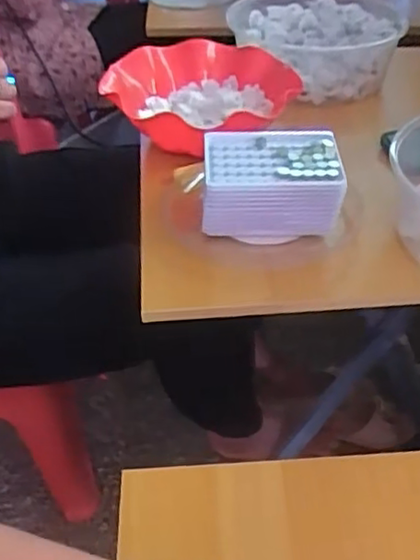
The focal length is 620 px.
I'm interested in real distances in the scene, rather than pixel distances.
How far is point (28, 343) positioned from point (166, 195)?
231mm

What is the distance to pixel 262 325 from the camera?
3.606 ft

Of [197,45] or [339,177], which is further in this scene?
[197,45]

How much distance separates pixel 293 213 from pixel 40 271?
0.961ft

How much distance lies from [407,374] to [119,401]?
0.558 metres

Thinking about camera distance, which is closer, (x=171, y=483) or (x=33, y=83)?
(x=171, y=483)

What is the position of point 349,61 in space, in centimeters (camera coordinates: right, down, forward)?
(19.8, -29.9, 92.2)

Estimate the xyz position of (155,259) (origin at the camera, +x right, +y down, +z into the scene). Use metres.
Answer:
(-0.053, -0.017, 0.628)

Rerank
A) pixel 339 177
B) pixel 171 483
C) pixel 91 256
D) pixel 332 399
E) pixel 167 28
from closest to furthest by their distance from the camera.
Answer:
1. pixel 171 483
2. pixel 339 177
3. pixel 91 256
4. pixel 332 399
5. pixel 167 28

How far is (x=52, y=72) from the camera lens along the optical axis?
152.6cm

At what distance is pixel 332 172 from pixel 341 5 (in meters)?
0.561

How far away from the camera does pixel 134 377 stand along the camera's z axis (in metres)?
1.127

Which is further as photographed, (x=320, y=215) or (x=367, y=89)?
(x=367, y=89)

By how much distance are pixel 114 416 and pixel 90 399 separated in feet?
0.179

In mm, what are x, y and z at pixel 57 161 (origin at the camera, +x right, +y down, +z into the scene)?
(-213, -160, 940)

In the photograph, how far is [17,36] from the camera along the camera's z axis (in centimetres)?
158.8

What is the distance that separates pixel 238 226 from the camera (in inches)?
24.92

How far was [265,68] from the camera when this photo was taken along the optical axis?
0.914 m

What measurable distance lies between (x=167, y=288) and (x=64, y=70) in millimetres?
1097

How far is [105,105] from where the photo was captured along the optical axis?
58.04 inches

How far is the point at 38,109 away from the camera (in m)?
1.561

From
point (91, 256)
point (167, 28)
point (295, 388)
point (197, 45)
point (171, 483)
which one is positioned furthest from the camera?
point (167, 28)

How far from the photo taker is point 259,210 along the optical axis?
620 mm
